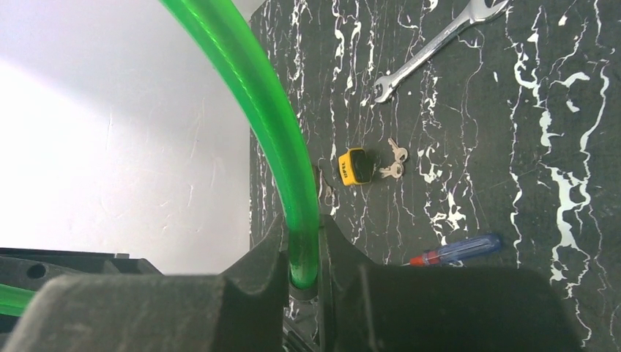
Is the spot at (x=366, y=43) more than 20 centimeters from where the picture was taken?
yes
What depth would a depth sensor at the camera report for the spot at (x=547, y=250) (cm)? Leave out the unit.
25.7
How far off is the spot at (x=335, y=82) from whoever took this picture (cm)? Leave out the unit.
50.7
